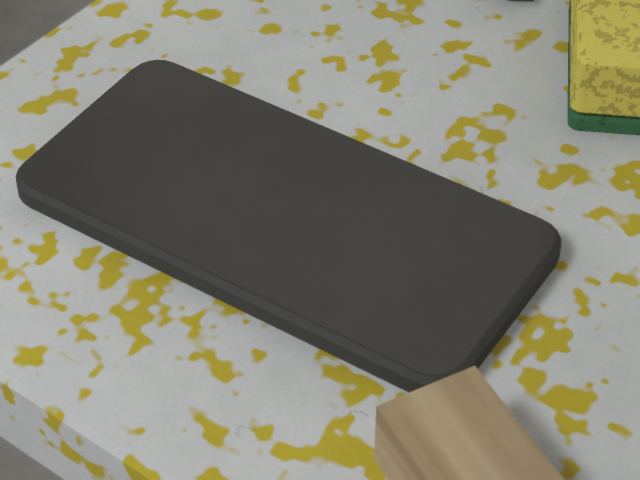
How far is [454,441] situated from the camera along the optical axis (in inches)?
14.52

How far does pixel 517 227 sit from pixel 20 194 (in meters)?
0.137

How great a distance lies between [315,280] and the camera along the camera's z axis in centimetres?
42.1

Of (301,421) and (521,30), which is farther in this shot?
(521,30)

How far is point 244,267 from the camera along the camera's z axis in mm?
424

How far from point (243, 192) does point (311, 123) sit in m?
0.034

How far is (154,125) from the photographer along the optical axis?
0.464 meters

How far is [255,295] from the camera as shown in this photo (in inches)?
16.43

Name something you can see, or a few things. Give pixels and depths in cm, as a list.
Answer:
- phone (294, 223): 43.6 cm

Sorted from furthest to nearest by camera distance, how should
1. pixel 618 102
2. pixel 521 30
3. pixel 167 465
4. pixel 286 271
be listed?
pixel 521 30 > pixel 618 102 > pixel 286 271 > pixel 167 465

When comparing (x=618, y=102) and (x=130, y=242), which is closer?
(x=130, y=242)

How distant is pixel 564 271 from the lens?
0.435 metres

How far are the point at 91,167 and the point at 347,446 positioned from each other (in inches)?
4.54

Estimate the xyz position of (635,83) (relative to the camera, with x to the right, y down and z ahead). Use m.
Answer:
(0.089, -0.044, 0.460)

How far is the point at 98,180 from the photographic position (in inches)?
17.63

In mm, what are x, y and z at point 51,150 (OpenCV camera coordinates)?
(-75, -25, 457)

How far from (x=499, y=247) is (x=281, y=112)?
0.080 metres

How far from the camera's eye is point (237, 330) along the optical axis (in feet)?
1.376
